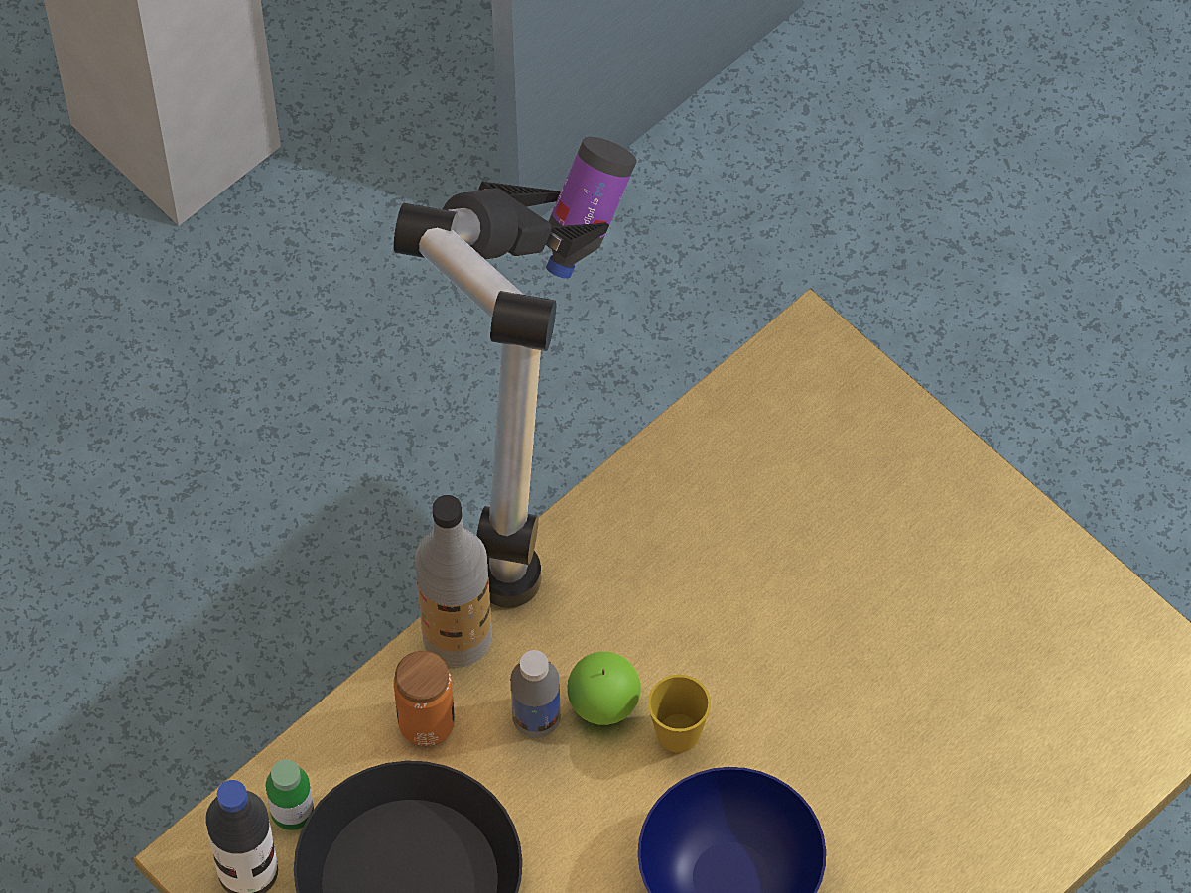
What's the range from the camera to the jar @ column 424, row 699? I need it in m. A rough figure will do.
Looks like 4.3 metres.

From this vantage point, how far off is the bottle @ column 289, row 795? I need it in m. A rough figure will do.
About 4.3 metres.

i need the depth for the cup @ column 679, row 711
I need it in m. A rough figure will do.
Roughly 4.4 metres.

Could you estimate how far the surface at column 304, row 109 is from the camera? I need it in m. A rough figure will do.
Approximately 5.5 metres.

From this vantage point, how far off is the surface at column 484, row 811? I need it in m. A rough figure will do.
Close to 4.3 metres.

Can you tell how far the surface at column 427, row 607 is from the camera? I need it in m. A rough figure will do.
4.3 metres from the camera.

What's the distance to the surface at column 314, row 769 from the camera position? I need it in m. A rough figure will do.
Maybe 4.4 metres.

